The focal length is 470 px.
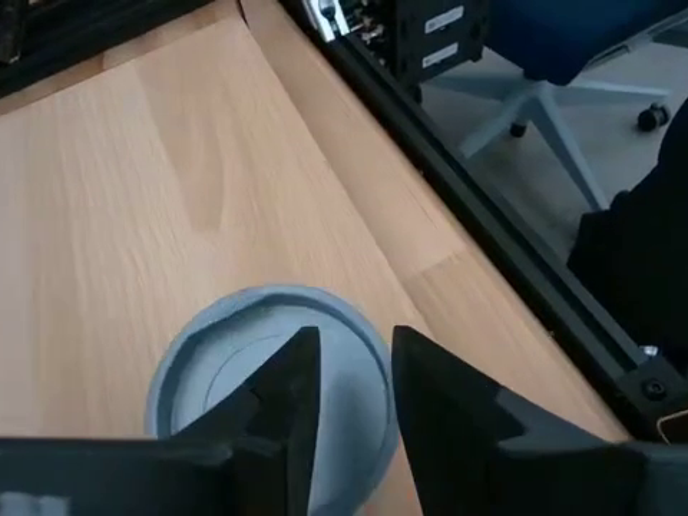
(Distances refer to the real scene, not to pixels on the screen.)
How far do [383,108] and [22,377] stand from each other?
0.245 m

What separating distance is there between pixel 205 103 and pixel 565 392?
231 millimetres

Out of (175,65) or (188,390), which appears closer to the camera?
(188,390)

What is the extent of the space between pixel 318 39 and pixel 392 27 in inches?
6.67

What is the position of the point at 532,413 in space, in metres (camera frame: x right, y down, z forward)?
(0.027, 0.022, 0.067)

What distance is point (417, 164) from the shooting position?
286 millimetres

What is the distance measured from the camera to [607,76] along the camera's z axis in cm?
128.1

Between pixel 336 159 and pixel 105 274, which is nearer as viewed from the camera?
pixel 105 274

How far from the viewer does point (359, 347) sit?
12.5cm

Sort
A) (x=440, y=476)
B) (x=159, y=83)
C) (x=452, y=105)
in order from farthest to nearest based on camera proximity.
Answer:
(x=452, y=105) > (x=159, y=83) > (x=440, y=476)

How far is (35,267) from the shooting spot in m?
0.212

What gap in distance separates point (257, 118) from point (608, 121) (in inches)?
51.26

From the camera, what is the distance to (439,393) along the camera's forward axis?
7.5 cm

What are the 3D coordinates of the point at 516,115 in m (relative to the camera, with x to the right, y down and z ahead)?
(0.442, -0.368, 1.230)

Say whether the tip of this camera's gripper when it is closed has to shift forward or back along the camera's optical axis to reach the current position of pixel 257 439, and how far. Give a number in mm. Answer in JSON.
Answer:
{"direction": "back", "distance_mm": 53}

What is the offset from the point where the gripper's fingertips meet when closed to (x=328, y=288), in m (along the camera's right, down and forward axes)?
(-0.009, -0.008, 0.082)

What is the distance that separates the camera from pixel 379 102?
0.302 meters

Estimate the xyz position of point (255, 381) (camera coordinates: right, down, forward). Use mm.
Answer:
(-14, 20, 75)

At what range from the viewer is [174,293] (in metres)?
0.198

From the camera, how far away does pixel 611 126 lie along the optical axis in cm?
126.4

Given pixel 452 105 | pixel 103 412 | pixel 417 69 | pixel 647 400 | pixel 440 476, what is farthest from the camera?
pixel 452 105

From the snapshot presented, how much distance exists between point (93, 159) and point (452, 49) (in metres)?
0.428

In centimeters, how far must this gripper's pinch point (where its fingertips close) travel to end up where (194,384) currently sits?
4.8

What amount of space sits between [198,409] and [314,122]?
0.222 m

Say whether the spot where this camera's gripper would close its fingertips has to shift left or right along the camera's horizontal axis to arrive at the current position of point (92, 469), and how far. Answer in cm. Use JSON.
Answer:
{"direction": "left", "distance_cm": 2.2}

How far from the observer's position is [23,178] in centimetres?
24.2

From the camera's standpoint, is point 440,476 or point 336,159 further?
point 336,159
